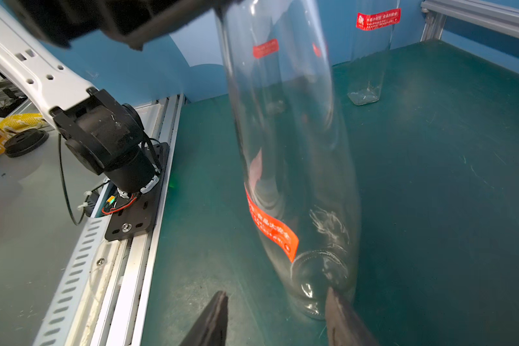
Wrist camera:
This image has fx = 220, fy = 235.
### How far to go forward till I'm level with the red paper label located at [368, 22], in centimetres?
approx. 36.7 centimetres

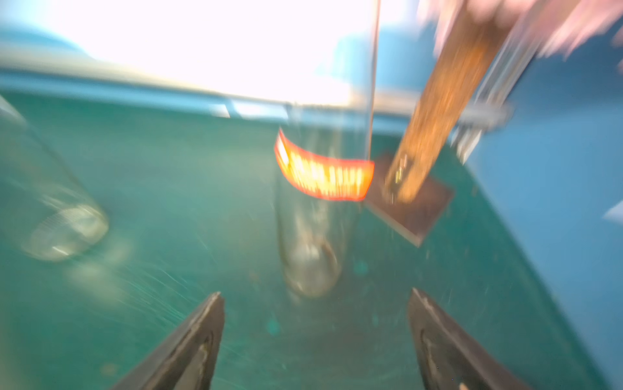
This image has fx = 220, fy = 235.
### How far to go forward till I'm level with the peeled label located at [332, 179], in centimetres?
approx. 7.9 centimetres

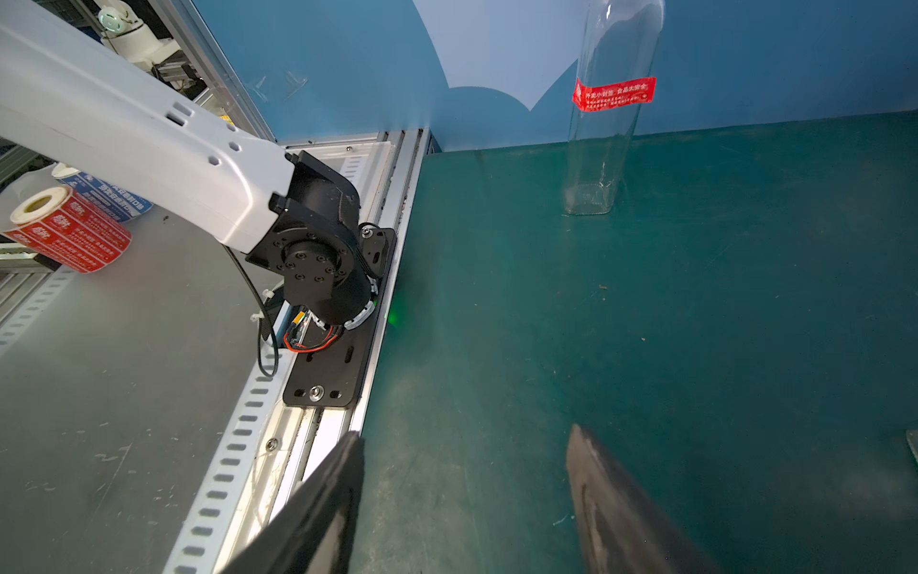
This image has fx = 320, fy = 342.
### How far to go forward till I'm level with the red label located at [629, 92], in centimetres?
approx. 24.9 centimetres

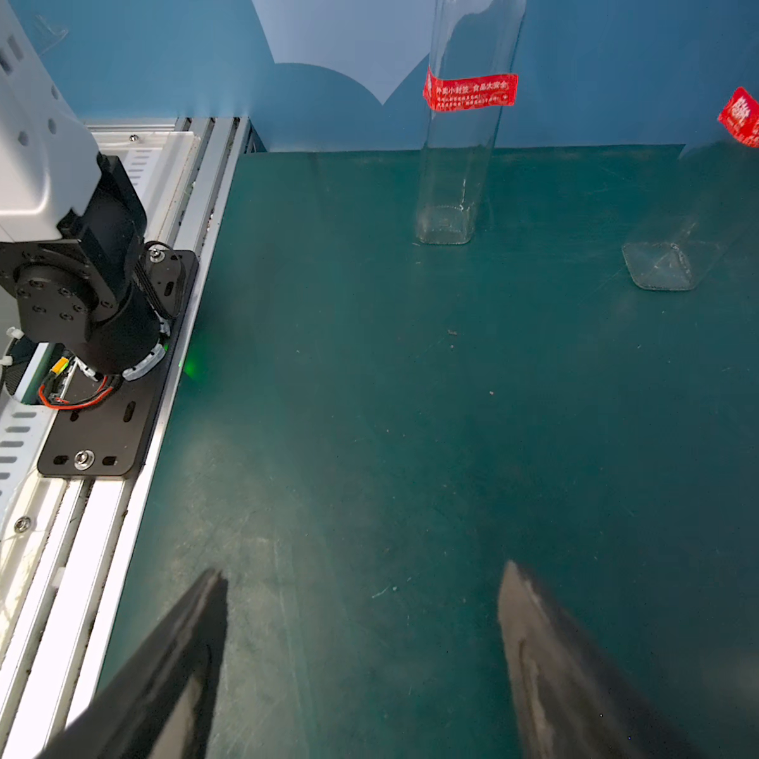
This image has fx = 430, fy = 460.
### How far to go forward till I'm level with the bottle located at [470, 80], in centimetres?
approx. 27.7 centimetres

